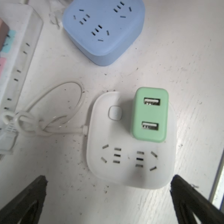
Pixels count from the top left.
How far is the green plug at x=149, y=114 beyond where the jaws currently end, along the gripper axis?
[a] 5.1 cm
[b] 1.2 cm
[c] 2.4 cm
c

For alignment with the green plug at x=149, y=114, what lateral step should the arm take?
[a] right 3.3 cm
[b] left 3.3 cm
a

Which way is the blue socket block at x=104, y=29 from the fingertips, left or right, and how far?
Left 0.2 cm.

With respect to the gripper, is the white square socket block at x=131, y=174 located on the left or on the right?
[a] right
[b] left
a

After going 20 cm forward, am I still short of the blue socket block at x=104, y=29?
[a] No
[b] Yes
a

I need the approach-axis distance from the fingertips to the white square socket block at x=131, y=174.
[a] 1.4 cm
[b] 3.0 cm
b

